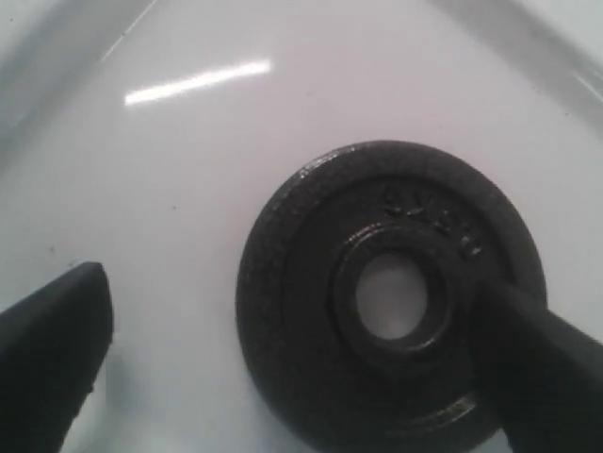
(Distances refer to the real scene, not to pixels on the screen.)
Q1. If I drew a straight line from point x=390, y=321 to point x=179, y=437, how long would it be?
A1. 6.3 centimetres

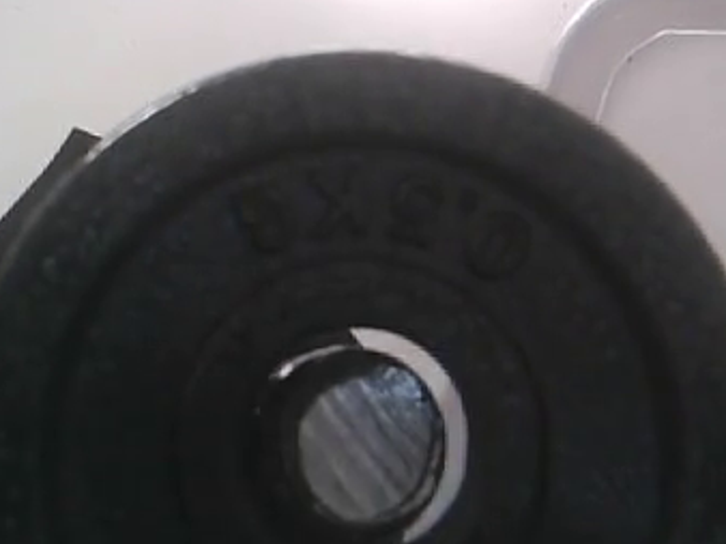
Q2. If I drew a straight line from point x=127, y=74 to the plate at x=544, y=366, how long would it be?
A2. 48.2 centimetres

